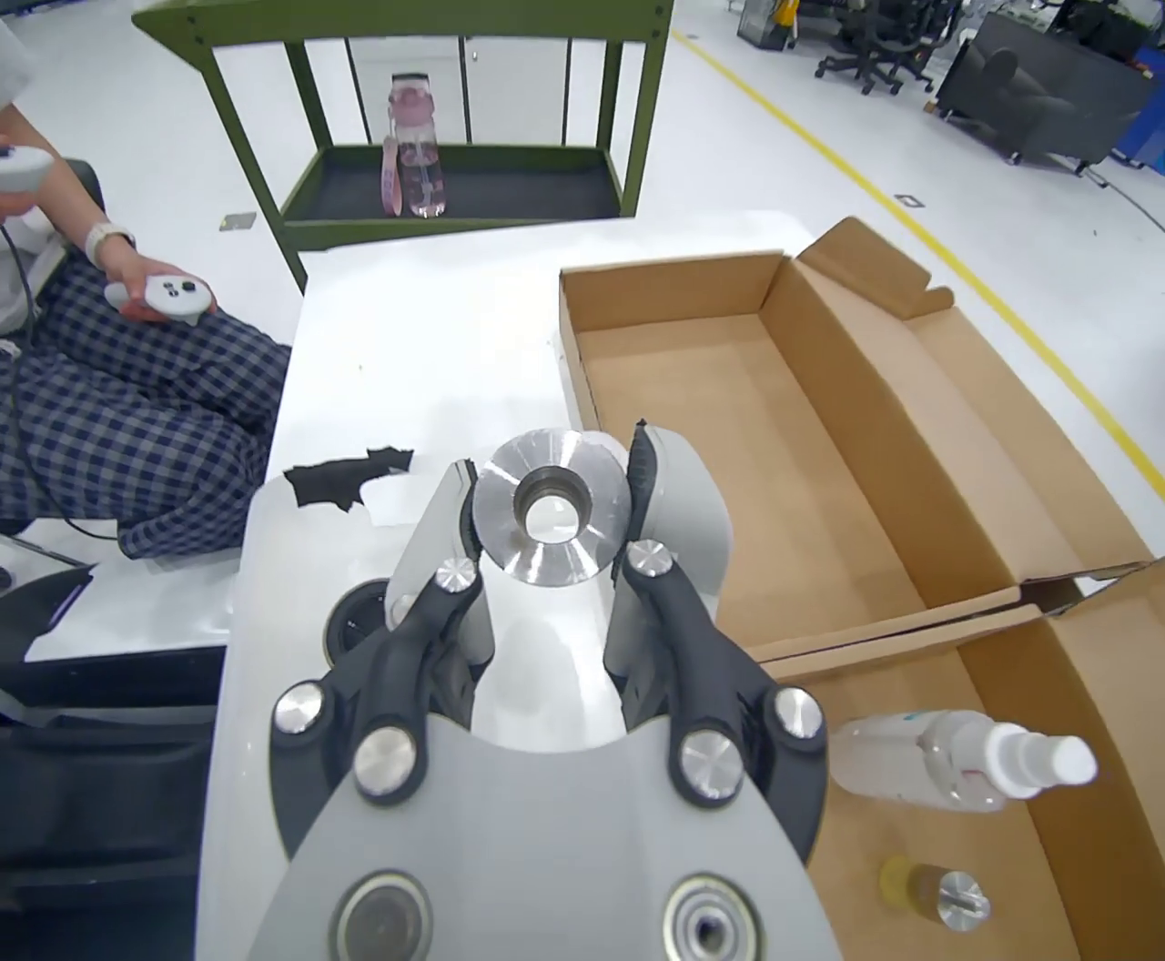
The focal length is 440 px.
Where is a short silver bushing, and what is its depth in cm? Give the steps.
Location: (552, 461)
Edges: (472, 507), (630, 507)
Span in the image = 630 - 472 = 158 px
Actual span: about 3.9 cm
Distance = focal length * actual span / span in the image = 440 * 3.9 / 158 = 10.9 cm
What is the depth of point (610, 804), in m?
0.054
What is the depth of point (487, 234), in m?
0.512
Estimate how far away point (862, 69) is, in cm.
270.6
